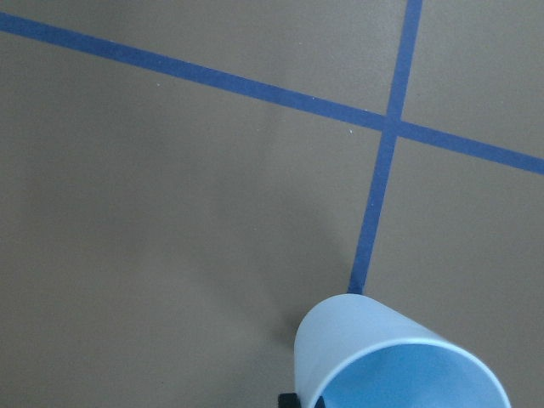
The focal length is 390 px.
Estimate the distance from the camera to the surface at column 134, row 337. -> 225 millimetres or so.
Tell me how far into the scene the surface at column 185, row 65 sits, measured from the camera. -> Roughly 229 millimetres.
Give me the range from the camera to the surface at column 292, row 116. -> The camera is 236 millimetres from the surface at column 292, row 116.
From the camera, how far is the surface at column 389, row 96? -> 244 millimetres, roughly.
how far away is the surface at column 4, row 14 from the camera in this shot -> Close to 216 millimetres.
Straight-line distance, the surface at column 260, row 386 to the surface at column 389, row 96? -> Around 192 millimetres.
Please compute the straight-line distance between the surface at column 4, row 14 and the surface at column 292, row 116. -> I get 170 millimetres.
